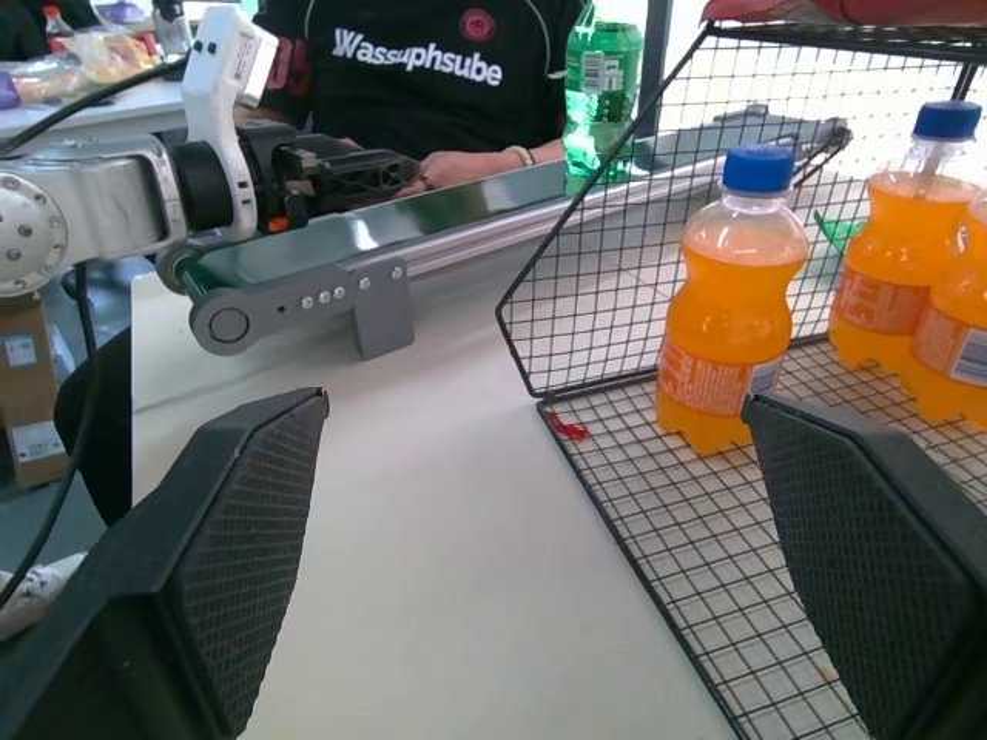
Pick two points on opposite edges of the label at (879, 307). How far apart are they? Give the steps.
Actual span ≈ 3.0 cm
Opposite edges: (874, 329), (886, 282)
Span in pixels = √((886 − 874)² + (329 − 282)²) = 49 px
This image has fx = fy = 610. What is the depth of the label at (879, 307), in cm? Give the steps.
Depth = focal length × actual span ÷ span in pixels = 610 × 3.0 ÷ 49 = 37.3 cm
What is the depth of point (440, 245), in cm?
42.7
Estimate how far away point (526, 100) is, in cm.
90.1
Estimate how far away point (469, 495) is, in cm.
31.6
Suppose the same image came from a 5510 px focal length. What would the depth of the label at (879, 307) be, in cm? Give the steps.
Depth = focal length × actual span ÷ span in pixels = 5510 × 3.0 ÷ 49 = 337.3 cm
